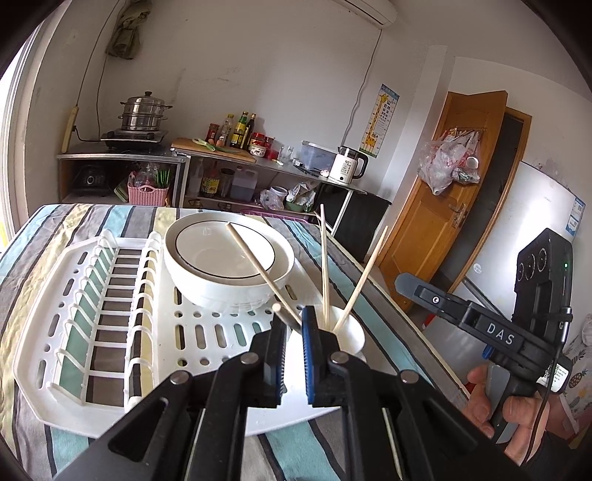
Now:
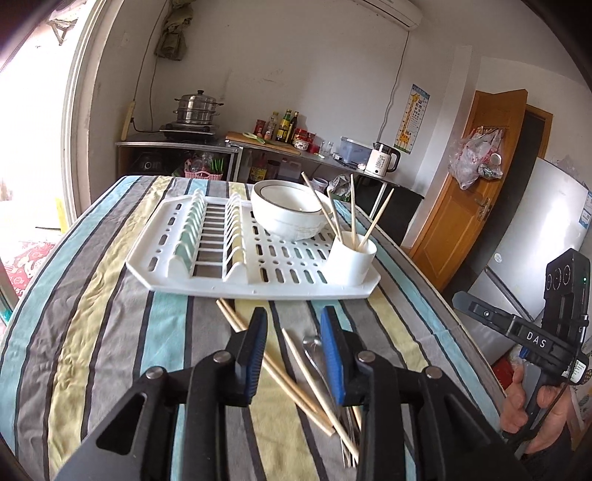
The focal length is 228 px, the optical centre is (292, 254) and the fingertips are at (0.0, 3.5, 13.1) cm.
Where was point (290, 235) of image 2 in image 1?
[226, 310]
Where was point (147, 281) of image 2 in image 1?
[36, 408]
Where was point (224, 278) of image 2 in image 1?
[126, 406]
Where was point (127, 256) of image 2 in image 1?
[16, 358]
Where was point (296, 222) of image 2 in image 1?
[230, 297]
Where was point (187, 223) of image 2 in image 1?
[82, 293]
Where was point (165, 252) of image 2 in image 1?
[53, 350]
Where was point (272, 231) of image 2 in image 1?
[199, 304]
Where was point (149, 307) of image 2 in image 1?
[51, 445]
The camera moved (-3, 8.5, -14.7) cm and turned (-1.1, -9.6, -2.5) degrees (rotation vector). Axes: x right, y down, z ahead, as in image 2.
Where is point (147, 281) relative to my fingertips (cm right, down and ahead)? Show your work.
Match in image 1: (36, 408)
Lens distortion: too large to triangulate
Depth ≈ 23.2 cm
Right of the camera ≈ -17.4 cm
Down from the camera ≈ 3.3 cm
Offset = (right, down, depth) - fingertips = (-17.4, 3.3, 23.2) - (0.0, 3.5, 13.1) = (-17.4, -0.2, 10.1) cm
Would the fingertips close on that exact spot? no
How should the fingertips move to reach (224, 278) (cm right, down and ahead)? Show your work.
Match in image 1: (126, 406)
Lens distortion: too large to triangulate
Depth ≈ 28.8 cm
Right of the camera ≈ -9.0 cm
Down from the camera ≈ 3.1 cm
Offset = (right, down, depth) - fingertips = (-9.0, 3.1, 28.8) - (0.0, 3.5, 13.1) = (-9.0, -0.4, 15.7) cm
Would the fingertips close on that exact spot? no
